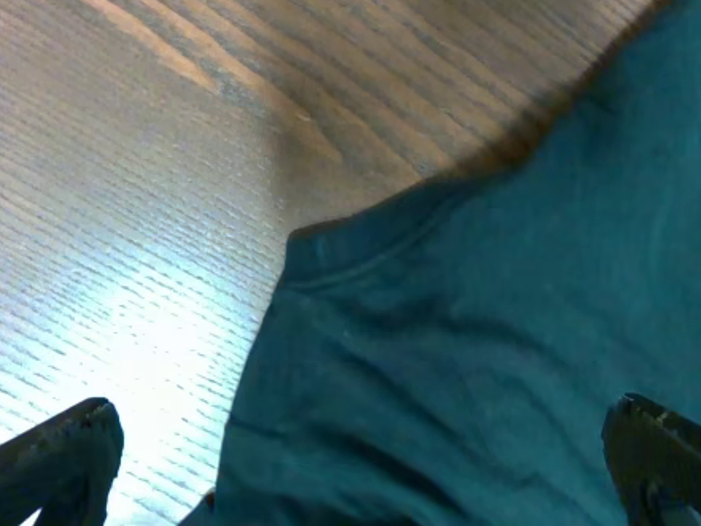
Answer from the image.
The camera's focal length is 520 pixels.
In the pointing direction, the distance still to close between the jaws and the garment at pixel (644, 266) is 0.149 m.
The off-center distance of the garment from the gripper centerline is 0.136 m right.
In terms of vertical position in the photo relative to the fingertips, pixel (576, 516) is further down.
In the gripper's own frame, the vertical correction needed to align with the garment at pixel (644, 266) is 0.049 m down.
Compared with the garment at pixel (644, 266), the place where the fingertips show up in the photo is lower.
